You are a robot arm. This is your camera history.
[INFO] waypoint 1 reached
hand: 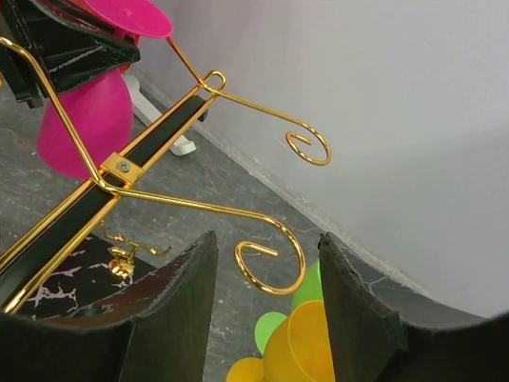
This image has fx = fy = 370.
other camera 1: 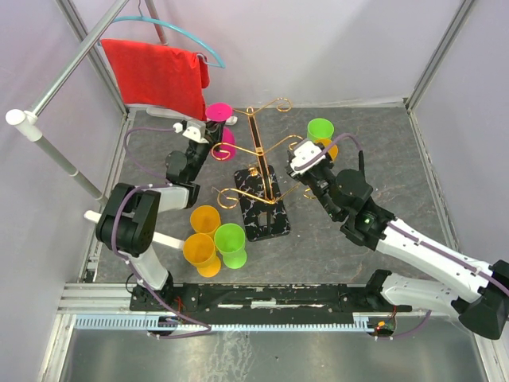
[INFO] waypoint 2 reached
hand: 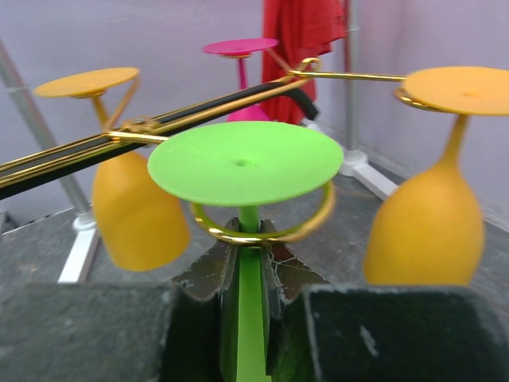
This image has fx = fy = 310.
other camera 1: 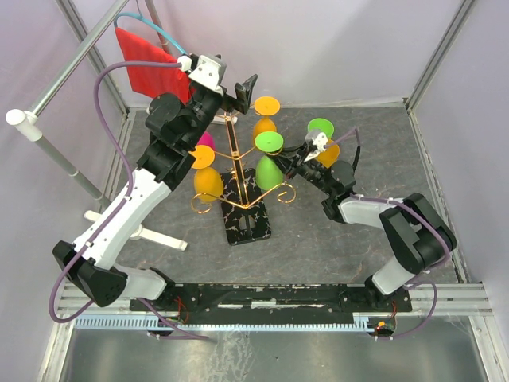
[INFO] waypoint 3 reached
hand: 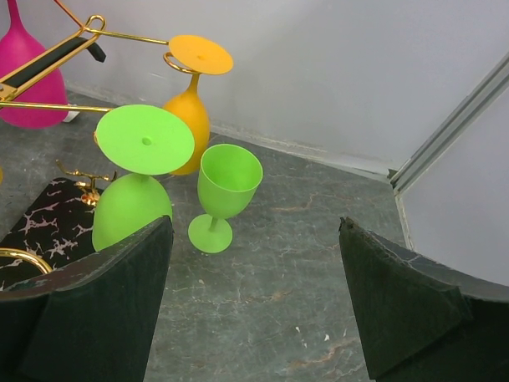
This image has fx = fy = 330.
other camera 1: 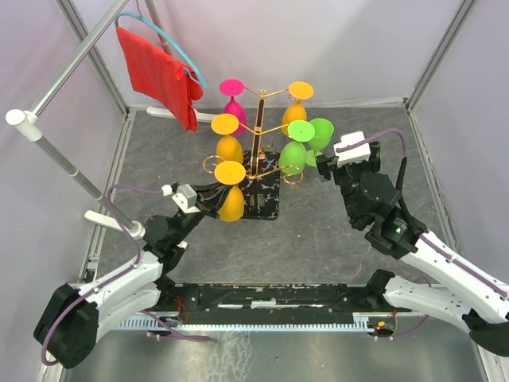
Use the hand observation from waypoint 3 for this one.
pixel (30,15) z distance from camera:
56.8 centimetres.
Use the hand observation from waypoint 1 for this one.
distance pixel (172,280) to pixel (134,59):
28.7 centimetres.
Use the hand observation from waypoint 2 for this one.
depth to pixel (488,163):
43.8 centimetres.
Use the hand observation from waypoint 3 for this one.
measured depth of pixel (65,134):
59.4 centimetres.
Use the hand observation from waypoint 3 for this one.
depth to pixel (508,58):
55.0 centimetres.
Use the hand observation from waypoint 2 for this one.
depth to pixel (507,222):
43.9 centimetres.
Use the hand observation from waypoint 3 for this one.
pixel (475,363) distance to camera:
6.1 centimetres.
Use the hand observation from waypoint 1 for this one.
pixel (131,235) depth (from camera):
51.7 centimetres.
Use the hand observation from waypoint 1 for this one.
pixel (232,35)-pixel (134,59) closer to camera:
Pixel (134,59).
